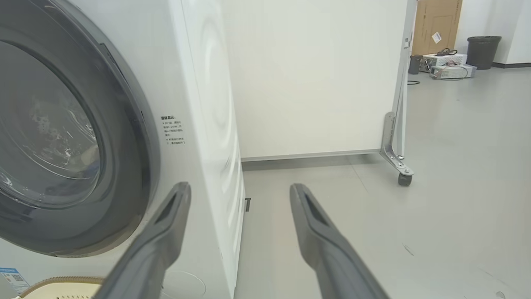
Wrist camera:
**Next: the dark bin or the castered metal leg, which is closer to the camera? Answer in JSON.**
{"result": "castered metal leg"}

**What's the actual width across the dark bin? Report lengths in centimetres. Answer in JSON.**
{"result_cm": 25.2}

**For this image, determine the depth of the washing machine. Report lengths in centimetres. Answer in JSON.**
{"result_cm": 43.1}

